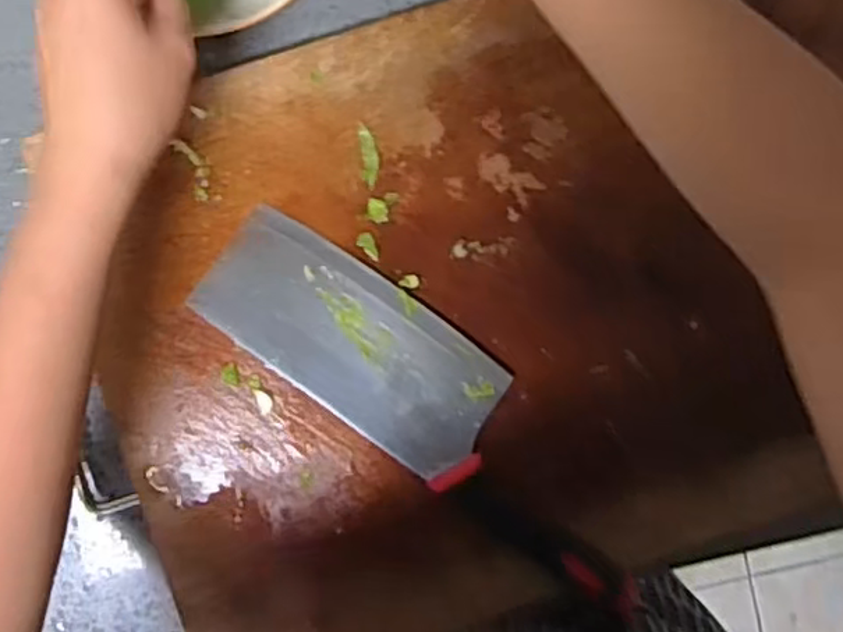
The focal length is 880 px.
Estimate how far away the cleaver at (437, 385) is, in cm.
50.3
